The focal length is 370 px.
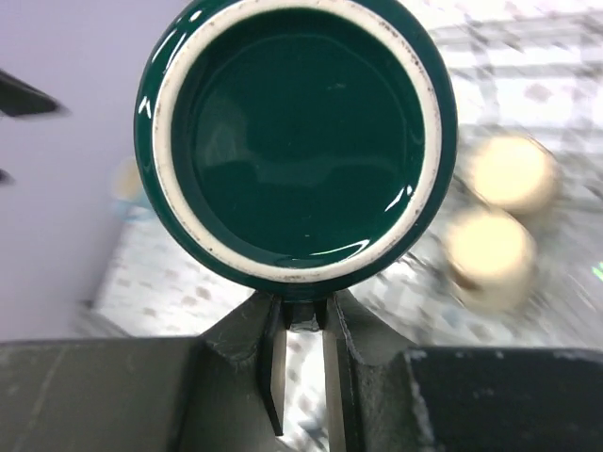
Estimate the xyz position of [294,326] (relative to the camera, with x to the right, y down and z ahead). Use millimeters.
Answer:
(-5, 31, 120)

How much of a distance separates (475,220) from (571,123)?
0.689 ft

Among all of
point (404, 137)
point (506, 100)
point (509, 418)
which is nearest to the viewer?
point (509, 418)

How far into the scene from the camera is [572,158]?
1.299 ft

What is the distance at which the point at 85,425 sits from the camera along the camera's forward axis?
3.0 cm

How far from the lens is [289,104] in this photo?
0.097 meters

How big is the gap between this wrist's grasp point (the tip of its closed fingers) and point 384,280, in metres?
0.332

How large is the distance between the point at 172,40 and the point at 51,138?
77.4cm

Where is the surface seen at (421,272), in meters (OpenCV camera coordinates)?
(0.135, 0.049, 0.443)

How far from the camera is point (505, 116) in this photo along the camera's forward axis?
445 mm

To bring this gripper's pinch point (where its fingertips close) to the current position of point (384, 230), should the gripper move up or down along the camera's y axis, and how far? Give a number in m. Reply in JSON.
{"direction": "up", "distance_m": 0.018}

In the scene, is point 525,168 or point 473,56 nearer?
point 525,168

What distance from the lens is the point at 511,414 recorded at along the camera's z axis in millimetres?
30

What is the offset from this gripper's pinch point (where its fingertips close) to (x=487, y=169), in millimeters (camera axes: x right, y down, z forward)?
(154, -72, 166)

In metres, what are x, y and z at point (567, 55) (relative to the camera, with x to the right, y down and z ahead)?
(0.303, -0.207, 0.429)

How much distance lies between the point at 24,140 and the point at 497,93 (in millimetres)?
776

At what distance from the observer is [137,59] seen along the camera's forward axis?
791 millimetres

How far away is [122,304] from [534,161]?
71.0 centimetres

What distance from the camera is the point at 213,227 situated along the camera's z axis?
9.8cm

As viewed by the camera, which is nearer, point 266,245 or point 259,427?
point 259,427

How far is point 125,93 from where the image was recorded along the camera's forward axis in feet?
2.581

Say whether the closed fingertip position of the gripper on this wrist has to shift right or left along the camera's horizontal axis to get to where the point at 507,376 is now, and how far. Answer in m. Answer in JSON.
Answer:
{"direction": "right", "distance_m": 0.019}

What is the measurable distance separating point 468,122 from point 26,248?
79.5cm

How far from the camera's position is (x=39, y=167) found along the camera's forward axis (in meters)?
0.688

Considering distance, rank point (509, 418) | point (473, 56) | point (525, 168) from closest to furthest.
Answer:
point (509, 418)
point (525, 168)
point (473, 56)

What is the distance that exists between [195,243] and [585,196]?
16.84 inches
